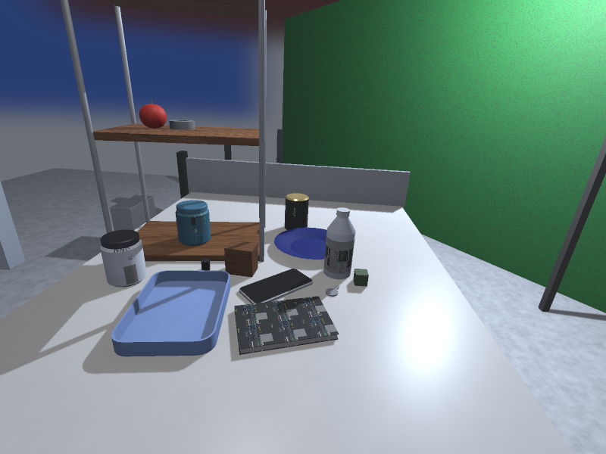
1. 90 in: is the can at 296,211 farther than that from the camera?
no
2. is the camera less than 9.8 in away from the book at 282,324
no
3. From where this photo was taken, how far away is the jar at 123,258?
25.5 in
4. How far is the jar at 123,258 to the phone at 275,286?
12.5 in
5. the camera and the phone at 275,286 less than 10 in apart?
no
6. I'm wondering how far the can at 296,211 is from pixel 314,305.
15.6 in
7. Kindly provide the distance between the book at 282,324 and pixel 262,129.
16.1 in
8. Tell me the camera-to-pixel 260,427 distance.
15.9 in
